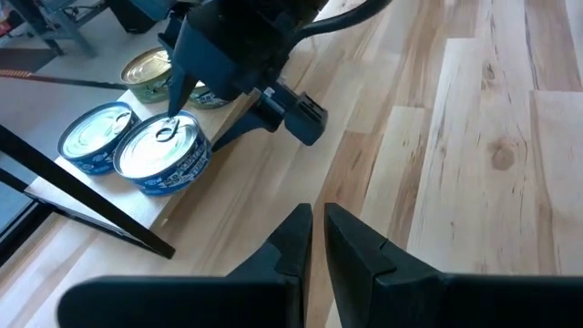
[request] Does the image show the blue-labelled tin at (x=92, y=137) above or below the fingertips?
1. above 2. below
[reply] 1
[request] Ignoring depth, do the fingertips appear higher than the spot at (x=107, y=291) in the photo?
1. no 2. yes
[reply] 2
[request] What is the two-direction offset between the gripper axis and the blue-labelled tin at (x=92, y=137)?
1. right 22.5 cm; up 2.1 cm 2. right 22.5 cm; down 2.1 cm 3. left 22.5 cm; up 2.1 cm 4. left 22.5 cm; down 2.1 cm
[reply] 4
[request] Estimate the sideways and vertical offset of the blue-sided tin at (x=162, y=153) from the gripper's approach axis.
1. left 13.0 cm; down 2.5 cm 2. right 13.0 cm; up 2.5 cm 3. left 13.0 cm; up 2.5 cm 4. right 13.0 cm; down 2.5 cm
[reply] 1
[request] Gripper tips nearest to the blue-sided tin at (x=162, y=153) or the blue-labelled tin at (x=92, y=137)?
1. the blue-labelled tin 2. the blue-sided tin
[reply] 2
